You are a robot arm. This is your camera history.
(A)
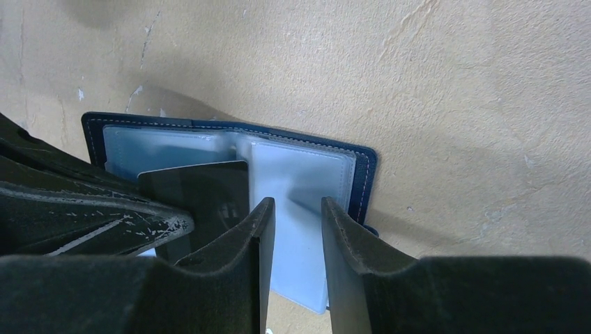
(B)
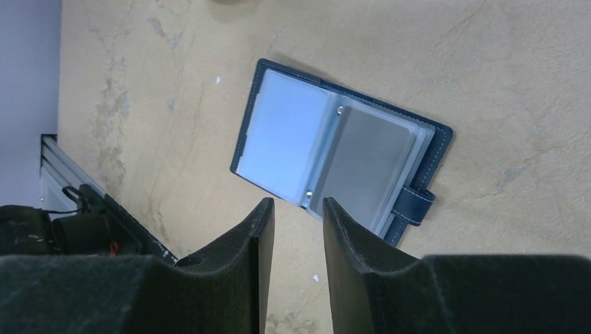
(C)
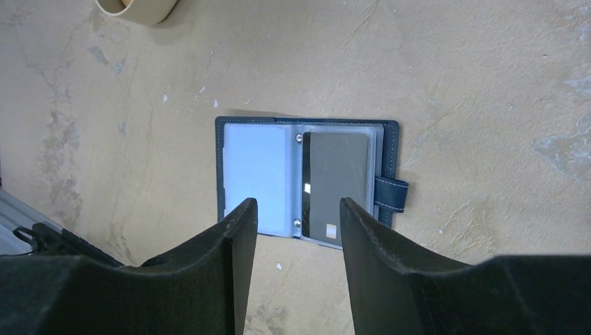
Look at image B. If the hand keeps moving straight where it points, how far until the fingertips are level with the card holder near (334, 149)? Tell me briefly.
Close to 6.9 cm.
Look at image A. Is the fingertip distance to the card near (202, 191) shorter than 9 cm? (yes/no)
yes
